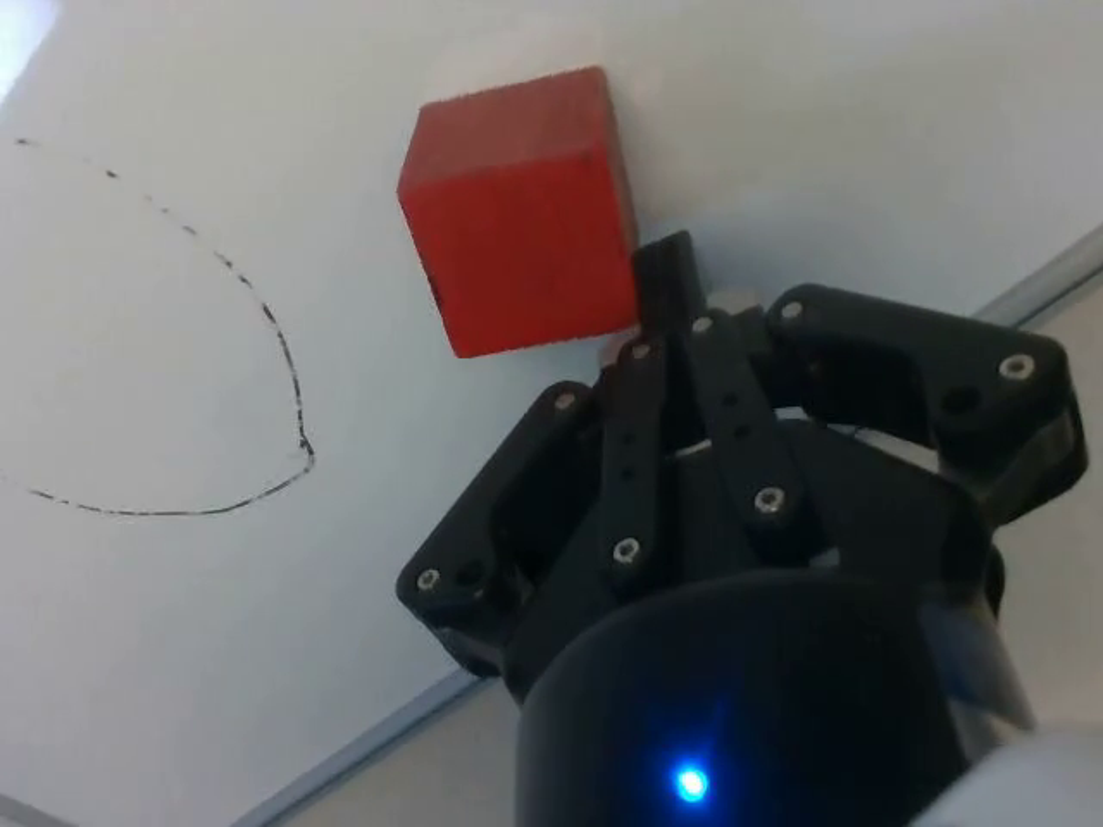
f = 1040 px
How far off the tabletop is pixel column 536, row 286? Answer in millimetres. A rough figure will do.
67 mm
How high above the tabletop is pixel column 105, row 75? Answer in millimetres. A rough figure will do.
0 mm
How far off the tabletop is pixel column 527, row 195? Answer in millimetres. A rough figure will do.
66 mm
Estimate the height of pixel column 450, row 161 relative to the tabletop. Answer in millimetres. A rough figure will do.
56 mm
